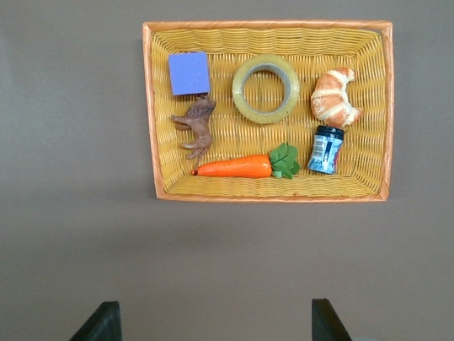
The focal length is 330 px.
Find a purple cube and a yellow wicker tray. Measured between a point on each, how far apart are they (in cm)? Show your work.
Purple cube: pixel (189, 67), depth ≈ 50.2 cm
Yellow wicker tray: pixel (316, 46), depth ≈ 54.4 cm
Gap across the image ≈ 21.3 cm
Depth gap = 54.4 − 50.2 = 4.2 cm
Straight-line distance = √(gap across the image² + depth gap²) = √(21.3² + 4.2²) = 21.7 cm
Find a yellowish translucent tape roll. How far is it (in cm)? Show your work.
Pixel: (271, 62)
Opposite edges: (241, 113), (290, 64)
Size in pixels = √((290 − 241)² + (113 − 64)²) = 69 px
Actual size ≈ 11.0 cm
Depth = focal length × actual size ÷ size in pixels = 330 × 11.0 ÷ 69 = 52.6 cm
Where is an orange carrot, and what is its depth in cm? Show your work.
Pixel: (250, 165)
Opposite edges: (200, 166), (270, 166)
Size in pixels = 270 − 200 = 70 px
Actual size ≈ 12.7 cm
Depth = focal length × actual size ÷ size in pixels = 330 × 12.7 ÷ 70 = 59.9 cm
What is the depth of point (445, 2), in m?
0.553
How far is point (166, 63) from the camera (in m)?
0.548
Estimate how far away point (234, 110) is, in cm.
58.6
